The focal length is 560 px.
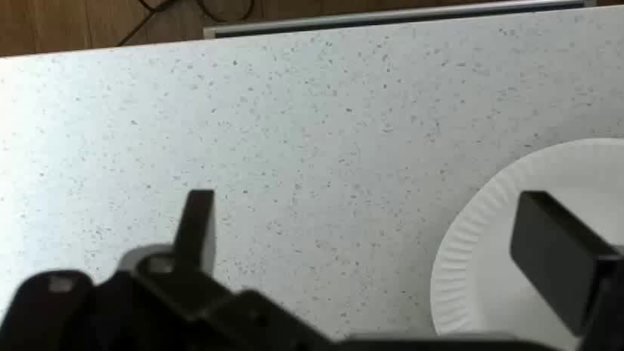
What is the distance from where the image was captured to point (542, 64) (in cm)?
41.7

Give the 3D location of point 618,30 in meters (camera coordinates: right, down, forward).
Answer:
(0.216, -0.103, 0.415)

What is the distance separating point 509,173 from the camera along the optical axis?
0.424 meters

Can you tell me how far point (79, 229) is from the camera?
425 mm

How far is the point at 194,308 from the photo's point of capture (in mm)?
95

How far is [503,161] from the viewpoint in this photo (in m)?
0.432

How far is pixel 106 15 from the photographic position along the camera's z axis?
129.8 centimetres

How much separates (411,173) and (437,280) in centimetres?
8.5

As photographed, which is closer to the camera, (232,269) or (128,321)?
(128,321)

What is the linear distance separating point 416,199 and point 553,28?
0.155 metres

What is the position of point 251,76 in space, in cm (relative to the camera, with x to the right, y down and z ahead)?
(-4.5, -7.3, 40.6)

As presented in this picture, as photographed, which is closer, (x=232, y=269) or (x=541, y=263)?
(x=541, y=263)

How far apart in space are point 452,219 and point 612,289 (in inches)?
13.23

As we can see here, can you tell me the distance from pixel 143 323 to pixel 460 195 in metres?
0.357

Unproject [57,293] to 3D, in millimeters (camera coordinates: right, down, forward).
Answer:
(-47, 22, 101)

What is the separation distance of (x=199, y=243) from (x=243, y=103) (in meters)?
0.294

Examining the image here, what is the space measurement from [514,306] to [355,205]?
5.75 inches

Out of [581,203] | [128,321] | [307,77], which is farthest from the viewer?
[581,203]

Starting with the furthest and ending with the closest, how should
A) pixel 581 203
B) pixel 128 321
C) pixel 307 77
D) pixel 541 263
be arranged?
pixel 581 203 > pixel 307 77 > pixel 541 263 > pixel 128 321

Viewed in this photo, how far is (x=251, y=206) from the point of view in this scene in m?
0.429

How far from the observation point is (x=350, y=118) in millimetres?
417

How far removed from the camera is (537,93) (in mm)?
422

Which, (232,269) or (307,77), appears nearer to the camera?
(307,77)
